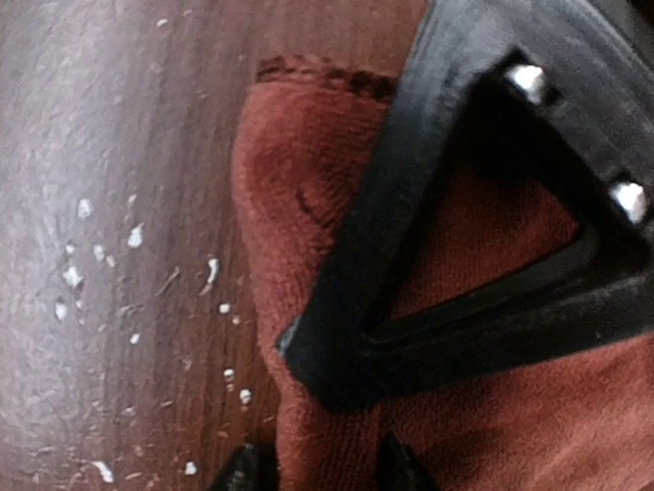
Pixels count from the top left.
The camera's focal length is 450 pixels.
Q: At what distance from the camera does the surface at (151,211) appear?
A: 9cm from the camera.
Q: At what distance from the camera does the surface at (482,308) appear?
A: 7cm from the camera.
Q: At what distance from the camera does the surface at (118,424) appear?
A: 9cm from the camera.
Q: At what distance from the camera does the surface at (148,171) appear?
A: 9cm from the camera.
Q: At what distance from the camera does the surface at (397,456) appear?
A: 9cm from the camera.
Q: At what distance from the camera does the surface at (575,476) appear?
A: 11cm from the camera.
